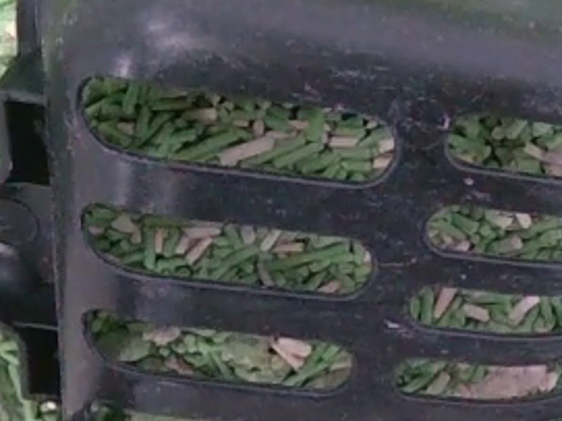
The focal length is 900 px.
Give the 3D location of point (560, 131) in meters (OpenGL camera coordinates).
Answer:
(0.038, 0.011, -0.121)

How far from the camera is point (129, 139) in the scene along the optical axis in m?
0.130

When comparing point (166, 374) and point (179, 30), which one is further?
point (166, 374)

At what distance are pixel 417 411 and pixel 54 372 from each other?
0.059 metres

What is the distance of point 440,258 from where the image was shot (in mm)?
109

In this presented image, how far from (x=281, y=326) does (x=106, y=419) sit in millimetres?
33

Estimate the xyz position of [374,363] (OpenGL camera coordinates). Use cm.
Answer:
(1.2, -2.0, -11.7)

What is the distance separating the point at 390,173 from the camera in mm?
104

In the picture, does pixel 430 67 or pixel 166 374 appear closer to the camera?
pixel 430 67

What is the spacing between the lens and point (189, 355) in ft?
0.433

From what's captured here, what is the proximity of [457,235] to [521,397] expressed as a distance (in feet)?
0.083

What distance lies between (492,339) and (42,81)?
67 mm

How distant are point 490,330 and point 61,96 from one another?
63mm

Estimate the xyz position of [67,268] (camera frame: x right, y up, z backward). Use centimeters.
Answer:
(-2.7, -0.8, -11.7)

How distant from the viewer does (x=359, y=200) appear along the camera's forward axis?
0.348 ft

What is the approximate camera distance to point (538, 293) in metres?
0.112

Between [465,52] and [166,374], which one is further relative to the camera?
[166,374]

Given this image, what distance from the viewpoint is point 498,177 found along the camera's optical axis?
104mm

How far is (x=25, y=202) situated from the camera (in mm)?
129

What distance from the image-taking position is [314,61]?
0.099m

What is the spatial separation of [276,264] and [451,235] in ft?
0.095
